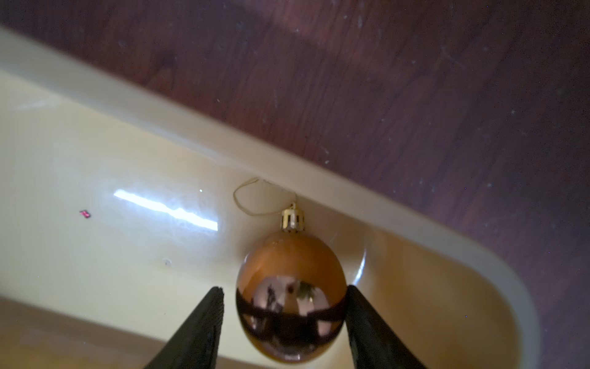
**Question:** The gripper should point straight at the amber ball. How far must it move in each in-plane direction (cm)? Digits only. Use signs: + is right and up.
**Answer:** 0.2, 2.2

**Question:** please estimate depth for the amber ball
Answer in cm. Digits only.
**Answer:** 7.7

